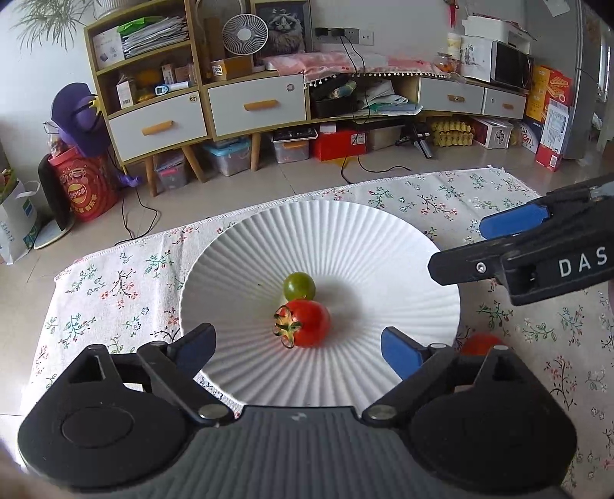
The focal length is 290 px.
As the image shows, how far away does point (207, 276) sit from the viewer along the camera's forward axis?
227 millimetres

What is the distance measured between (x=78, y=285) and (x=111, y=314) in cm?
9.0

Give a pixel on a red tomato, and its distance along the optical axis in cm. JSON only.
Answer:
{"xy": [307, 327], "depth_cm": 19.0}

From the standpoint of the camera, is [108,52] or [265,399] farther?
[108,52]

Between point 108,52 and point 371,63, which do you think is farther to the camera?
point 371,63

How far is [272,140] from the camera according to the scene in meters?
1.09

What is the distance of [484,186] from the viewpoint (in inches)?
14.80

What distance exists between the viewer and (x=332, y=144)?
1.13 m

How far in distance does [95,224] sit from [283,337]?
3.854ft

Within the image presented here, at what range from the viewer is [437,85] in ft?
3.35

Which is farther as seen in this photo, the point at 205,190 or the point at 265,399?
the point at 205,190

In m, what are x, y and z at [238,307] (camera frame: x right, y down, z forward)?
(-0.047, 0.035, 0.220)

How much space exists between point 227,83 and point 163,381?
104.9 cm

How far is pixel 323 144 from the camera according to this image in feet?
3.68

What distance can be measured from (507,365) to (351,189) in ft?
1.06

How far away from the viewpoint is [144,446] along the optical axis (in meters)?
0.04

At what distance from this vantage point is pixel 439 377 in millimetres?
73

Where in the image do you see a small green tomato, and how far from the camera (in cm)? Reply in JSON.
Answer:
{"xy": [299, 286], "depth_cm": 22.5}

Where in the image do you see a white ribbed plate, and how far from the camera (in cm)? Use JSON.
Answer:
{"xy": [383, 245], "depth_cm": 25.1}

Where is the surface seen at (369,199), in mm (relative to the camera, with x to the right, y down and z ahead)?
(90, -80, 350)
